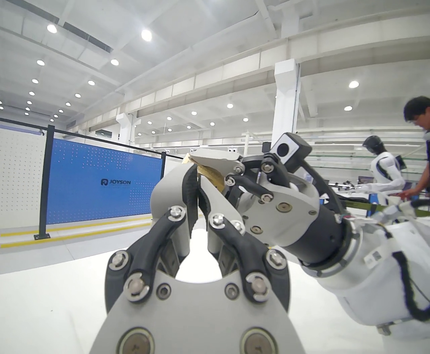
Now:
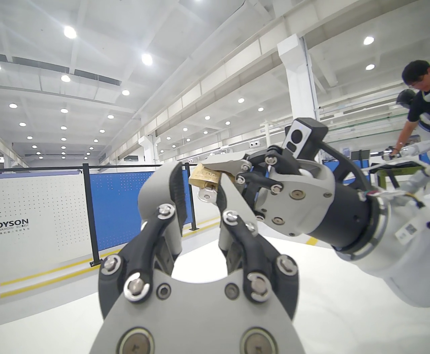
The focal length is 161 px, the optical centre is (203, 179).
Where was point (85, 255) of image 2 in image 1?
[29, 226]
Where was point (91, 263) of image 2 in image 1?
[35, 236]
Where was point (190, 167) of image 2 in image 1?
[167, 157]
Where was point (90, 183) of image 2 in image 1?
[52, 149]
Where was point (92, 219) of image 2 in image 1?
[45, 189]
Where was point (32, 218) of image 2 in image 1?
out of view
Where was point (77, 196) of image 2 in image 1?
[33, 160]
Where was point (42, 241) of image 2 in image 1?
out of view
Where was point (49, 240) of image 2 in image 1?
out of view
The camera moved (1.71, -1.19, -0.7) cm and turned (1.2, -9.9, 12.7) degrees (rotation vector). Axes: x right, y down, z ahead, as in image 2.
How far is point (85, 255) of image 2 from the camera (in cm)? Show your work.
Match in image 1: (29, 226)
Lens distortion: too large to triangulate
Depth by eye: about 171.1 cm
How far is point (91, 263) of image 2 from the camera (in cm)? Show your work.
Match in image 1: (35, 236)
Lens distortion: too large to triangulate
Depth by eye: about 170.6 cm
